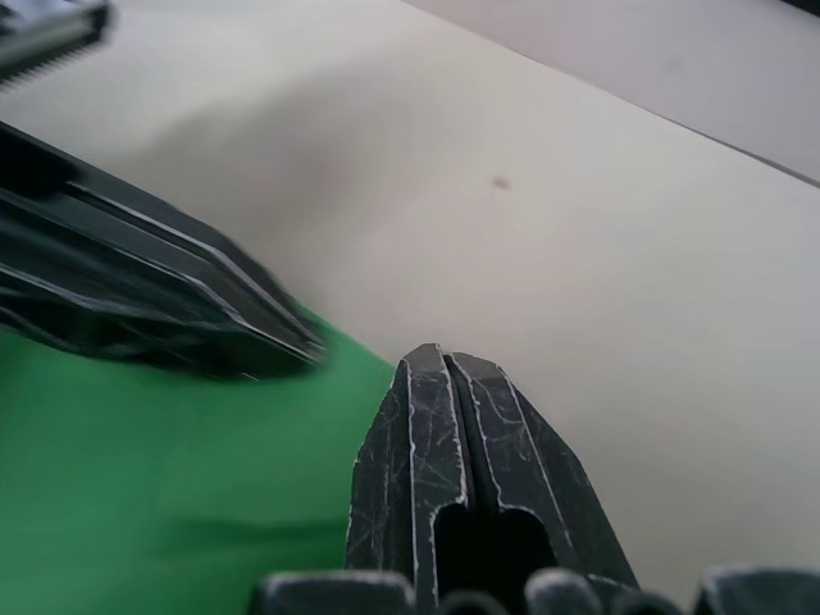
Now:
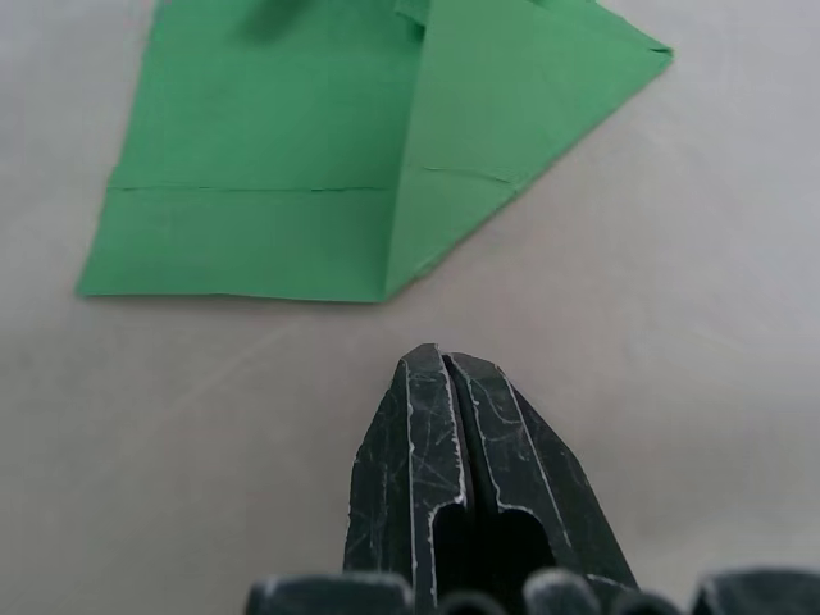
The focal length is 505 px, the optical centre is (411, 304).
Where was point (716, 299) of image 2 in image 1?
out of view
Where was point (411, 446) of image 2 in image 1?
on the gripper
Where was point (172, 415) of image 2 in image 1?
out of view
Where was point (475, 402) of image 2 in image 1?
on the gripper
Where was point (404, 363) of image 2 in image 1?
on the gripper
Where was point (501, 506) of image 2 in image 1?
on the gripper
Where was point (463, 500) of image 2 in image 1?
on the gripper
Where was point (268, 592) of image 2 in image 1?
on the gripper
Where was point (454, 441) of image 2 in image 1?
on the gripper
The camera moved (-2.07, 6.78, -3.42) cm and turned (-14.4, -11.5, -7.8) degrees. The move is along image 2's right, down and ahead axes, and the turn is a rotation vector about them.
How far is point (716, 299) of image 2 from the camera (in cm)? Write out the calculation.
In image 1: out of view, so can't triangulate
Depth by eye ≈ 11.6 cm
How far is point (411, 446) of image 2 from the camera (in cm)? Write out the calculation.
In image 1: it moves with the camera, so can't triangulate
Depth by eye ≈ 6.5 cm
